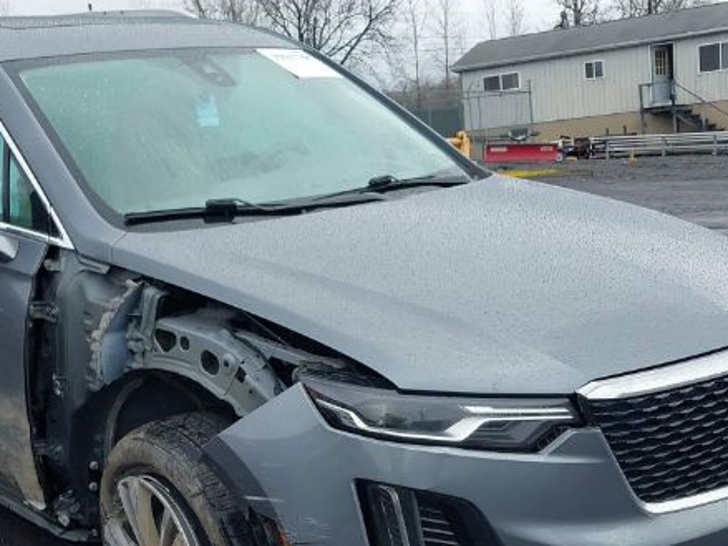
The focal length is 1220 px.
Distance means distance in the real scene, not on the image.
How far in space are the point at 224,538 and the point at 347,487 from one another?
44cm

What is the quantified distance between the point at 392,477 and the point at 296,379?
37 centimetres

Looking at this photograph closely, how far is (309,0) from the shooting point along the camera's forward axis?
225ft

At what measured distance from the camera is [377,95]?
16.7 feet

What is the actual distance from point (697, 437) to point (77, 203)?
75.1 inches

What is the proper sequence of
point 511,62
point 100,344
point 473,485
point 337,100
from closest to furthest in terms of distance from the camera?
point 473,485 → point 100,344 → point 337,100 → point 511,62

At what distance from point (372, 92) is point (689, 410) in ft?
8.32

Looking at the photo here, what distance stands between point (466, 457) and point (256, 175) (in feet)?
5.36

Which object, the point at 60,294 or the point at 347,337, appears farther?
the point at 60,294

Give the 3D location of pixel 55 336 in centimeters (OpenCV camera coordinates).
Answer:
(-94, 19, 364)

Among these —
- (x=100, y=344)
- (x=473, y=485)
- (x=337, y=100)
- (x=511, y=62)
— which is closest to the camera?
(x=473, y=485)

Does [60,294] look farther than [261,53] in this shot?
No

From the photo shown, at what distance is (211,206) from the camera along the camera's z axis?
12.3 feet

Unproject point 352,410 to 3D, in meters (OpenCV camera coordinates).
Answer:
(-0.03, 0.31, 2.78)

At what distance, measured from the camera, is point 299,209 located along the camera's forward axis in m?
3.82

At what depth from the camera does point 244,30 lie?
511 cm

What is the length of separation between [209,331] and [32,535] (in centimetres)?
206

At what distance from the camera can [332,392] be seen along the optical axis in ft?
9.23

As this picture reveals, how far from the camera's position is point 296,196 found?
3.96 m

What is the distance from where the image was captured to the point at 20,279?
372cm

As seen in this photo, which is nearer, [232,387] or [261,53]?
[232,387]

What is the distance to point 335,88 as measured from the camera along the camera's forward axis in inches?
191

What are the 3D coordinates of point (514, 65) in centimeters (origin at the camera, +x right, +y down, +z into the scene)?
(650, -898, 5506)
